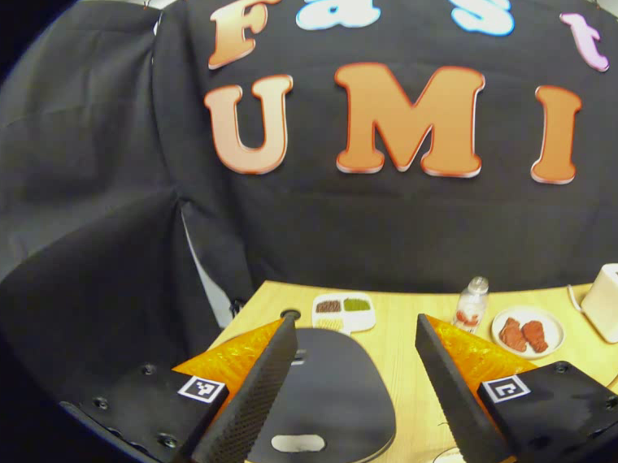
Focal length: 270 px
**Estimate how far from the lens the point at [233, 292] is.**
The depth is 113.6 cm.

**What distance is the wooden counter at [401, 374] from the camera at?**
Approximately 43.0 cm.

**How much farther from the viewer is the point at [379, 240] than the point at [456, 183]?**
By about 15.5 cm.

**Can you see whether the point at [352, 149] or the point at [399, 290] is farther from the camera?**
The point at [399, 290] sits farther back.

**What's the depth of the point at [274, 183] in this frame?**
It's 72.3 cm away.

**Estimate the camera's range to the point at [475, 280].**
Roughly 41.2 cm.

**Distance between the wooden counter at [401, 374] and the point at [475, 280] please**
About 26.3 cm apart.

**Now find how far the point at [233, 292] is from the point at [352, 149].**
Close to 89.5 cm.

